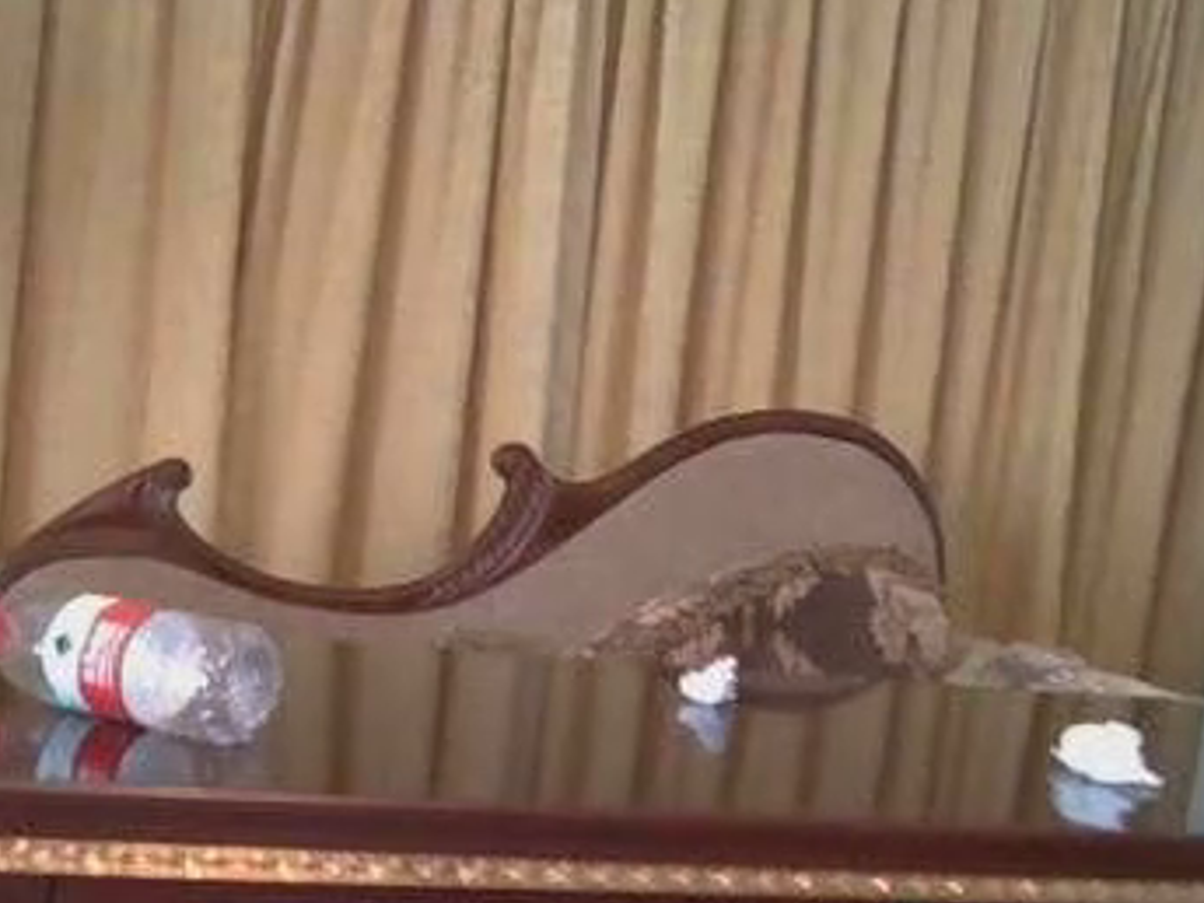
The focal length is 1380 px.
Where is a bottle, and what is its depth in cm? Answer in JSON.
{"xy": [92, 652], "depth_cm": 72.5}
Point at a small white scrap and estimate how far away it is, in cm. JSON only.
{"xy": [1104, 754], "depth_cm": 85.5}
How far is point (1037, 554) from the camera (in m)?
3.097
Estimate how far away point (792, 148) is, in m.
2.915
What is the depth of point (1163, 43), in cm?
306.7
